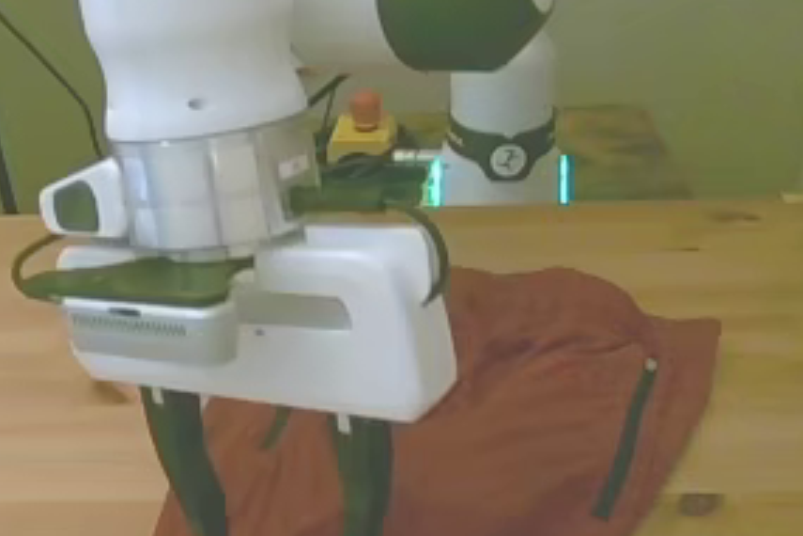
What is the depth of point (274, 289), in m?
0.47
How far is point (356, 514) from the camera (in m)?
0.50
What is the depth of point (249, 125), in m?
0.44
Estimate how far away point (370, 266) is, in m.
0.44
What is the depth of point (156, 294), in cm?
51.5
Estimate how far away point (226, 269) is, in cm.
47.1
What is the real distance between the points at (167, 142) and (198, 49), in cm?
3.9
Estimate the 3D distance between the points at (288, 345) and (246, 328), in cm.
2.3
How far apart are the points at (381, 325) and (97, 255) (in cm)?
14.7
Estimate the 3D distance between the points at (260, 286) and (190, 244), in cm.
3.7
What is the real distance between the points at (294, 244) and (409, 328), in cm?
6.3
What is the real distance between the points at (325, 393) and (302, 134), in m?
0.11
